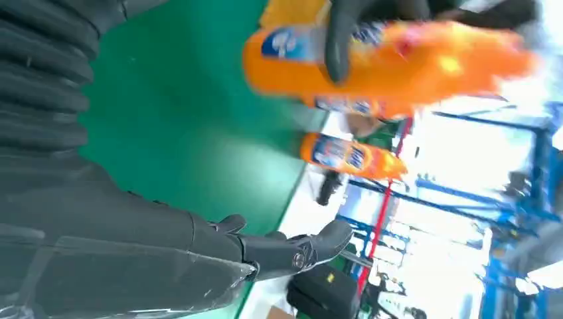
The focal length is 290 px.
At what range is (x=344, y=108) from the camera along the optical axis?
62.7 centimetres
